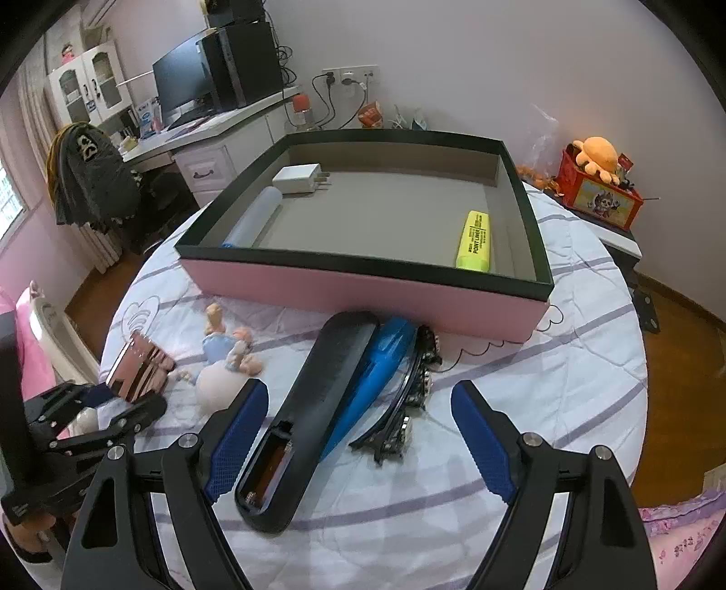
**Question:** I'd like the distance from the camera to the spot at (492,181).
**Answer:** Approximately 28.5 cm.

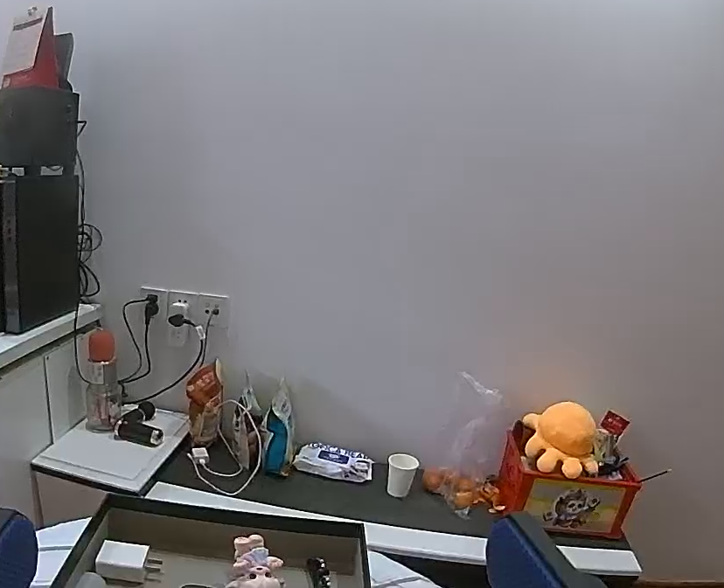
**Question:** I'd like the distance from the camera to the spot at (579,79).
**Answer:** Approximately 119.4 cm.

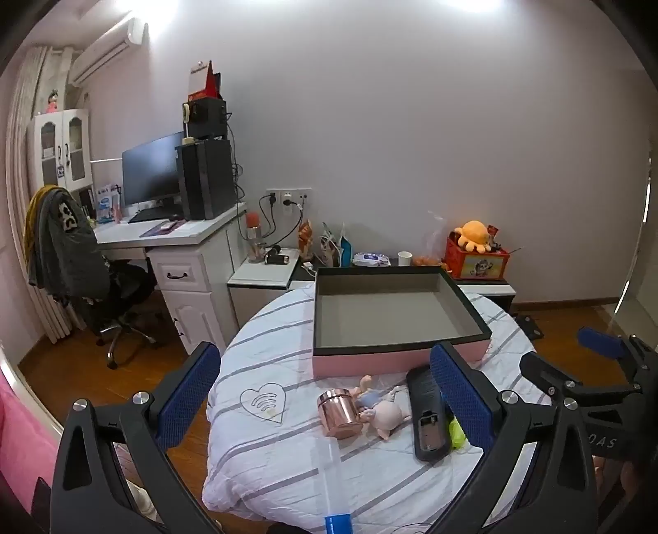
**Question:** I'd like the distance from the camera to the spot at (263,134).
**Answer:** Approximately 117.5 cm.

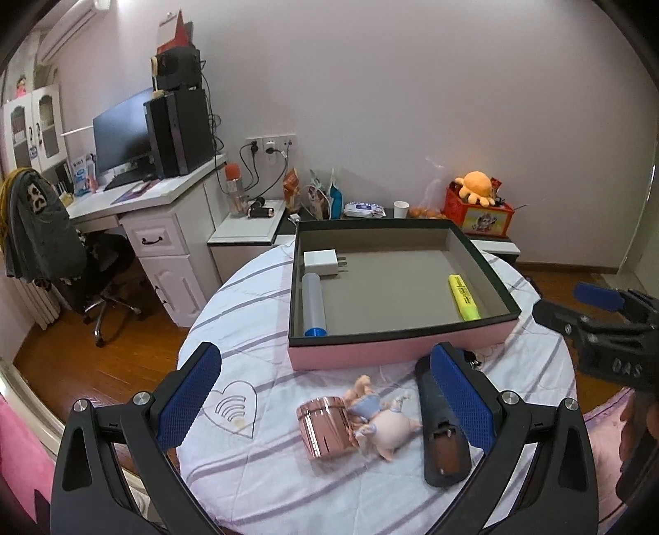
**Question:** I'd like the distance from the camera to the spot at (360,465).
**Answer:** Approximately 18.0 cm.

